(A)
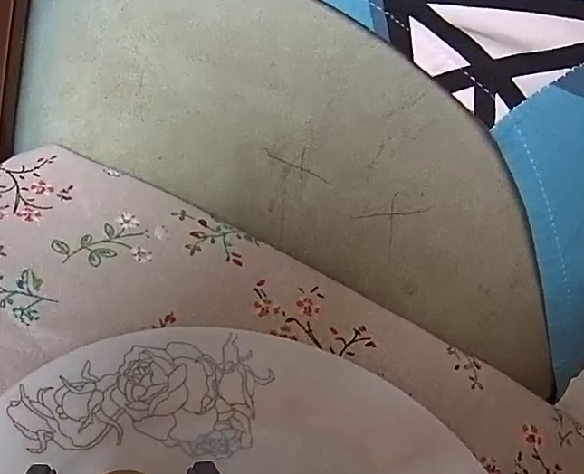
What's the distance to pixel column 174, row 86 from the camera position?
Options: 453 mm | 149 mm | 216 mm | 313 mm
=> 313 mm
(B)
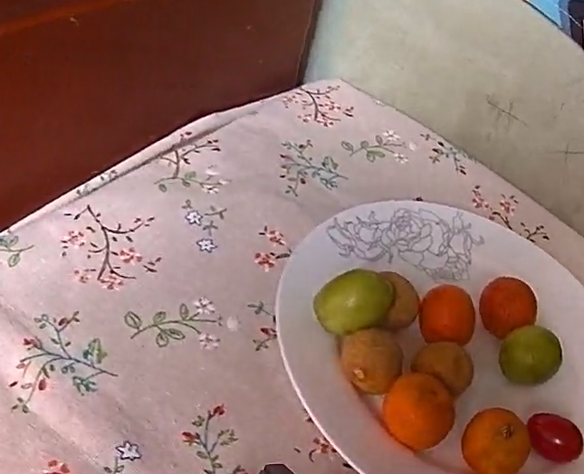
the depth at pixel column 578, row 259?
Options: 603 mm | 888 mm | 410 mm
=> 410 mm
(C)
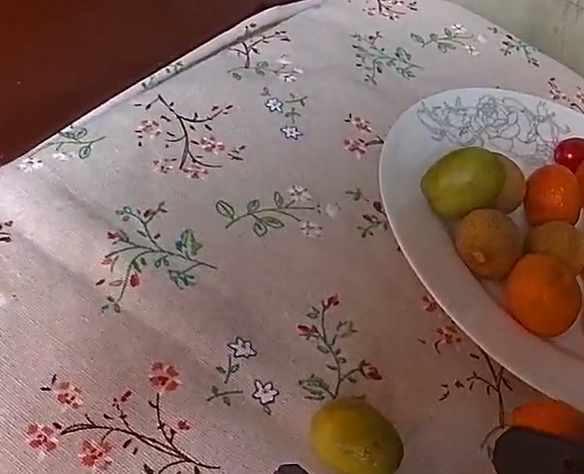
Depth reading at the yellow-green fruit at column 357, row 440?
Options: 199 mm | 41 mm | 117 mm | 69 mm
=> 199 mm
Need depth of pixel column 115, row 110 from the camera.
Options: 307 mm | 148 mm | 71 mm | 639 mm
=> 307 mm
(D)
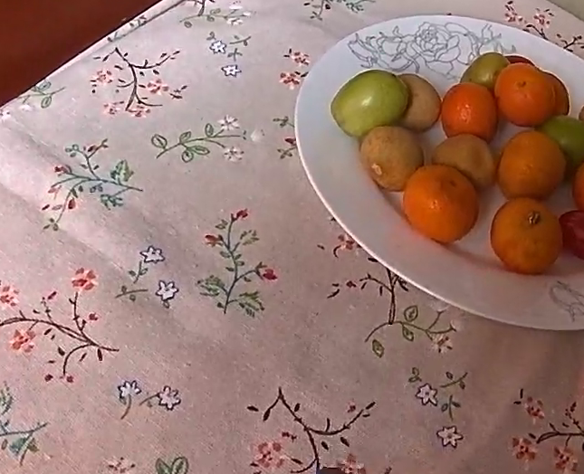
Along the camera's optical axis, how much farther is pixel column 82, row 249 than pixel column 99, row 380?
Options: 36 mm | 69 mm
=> 36 mm
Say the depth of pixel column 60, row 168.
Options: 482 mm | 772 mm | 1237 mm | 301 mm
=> 301 mm
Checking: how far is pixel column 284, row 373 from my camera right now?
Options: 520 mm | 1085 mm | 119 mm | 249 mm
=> 249 mm
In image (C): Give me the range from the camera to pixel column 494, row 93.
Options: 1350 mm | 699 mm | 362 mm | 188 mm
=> 362 mm
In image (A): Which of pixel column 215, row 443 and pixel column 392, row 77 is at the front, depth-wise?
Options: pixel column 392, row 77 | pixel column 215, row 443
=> pixel column 215, row 443
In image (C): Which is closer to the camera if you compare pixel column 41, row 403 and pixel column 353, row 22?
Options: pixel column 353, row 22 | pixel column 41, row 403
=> pixel column 41, row 403
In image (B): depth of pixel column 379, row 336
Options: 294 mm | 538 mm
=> 294 mm
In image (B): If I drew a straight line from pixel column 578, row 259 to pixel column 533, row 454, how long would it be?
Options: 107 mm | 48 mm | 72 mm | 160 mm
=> 160 mm
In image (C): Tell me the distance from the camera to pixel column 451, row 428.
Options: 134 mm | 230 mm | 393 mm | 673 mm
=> 230 mm
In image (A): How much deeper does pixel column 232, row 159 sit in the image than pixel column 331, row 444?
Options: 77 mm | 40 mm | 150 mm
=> 77 mm
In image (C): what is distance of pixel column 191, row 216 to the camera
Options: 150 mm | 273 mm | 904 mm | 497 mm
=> 273 mm
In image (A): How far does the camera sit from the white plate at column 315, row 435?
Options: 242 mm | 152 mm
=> 242 mm
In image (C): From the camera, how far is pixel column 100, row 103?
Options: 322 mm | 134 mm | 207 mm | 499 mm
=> 322 mm
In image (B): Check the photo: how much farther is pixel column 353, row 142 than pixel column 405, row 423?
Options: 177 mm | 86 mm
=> 177 mm
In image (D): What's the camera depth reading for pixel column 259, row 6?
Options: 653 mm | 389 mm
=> 389 mm
